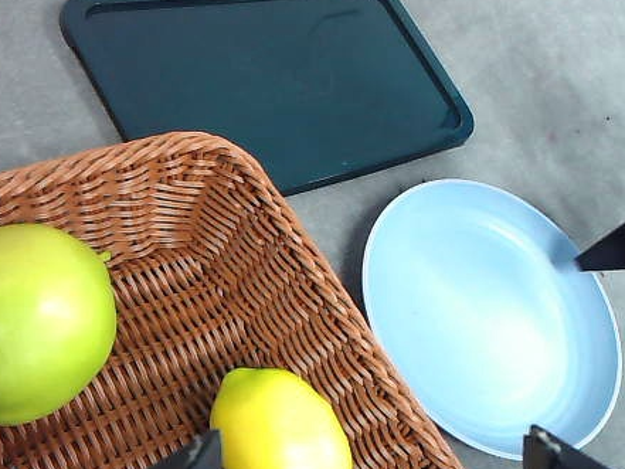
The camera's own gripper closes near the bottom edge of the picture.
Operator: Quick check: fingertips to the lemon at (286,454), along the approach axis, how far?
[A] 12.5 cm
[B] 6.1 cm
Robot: A
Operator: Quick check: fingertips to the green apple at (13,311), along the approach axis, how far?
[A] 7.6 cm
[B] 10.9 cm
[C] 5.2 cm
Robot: B
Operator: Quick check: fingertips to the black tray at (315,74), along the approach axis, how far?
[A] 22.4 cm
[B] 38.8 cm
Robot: B
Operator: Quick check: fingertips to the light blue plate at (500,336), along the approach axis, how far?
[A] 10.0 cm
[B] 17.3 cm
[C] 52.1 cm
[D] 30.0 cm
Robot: D
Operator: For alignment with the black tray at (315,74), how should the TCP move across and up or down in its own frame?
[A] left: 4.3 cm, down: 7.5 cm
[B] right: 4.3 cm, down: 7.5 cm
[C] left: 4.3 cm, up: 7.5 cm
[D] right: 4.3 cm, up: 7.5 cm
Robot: C
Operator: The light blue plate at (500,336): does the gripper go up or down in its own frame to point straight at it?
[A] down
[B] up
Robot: A
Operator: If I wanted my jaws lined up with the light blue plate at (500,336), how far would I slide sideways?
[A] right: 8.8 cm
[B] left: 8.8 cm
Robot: A
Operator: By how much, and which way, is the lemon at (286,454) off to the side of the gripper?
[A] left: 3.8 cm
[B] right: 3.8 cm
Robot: A
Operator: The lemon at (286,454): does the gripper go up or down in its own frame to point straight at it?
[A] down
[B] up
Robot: A
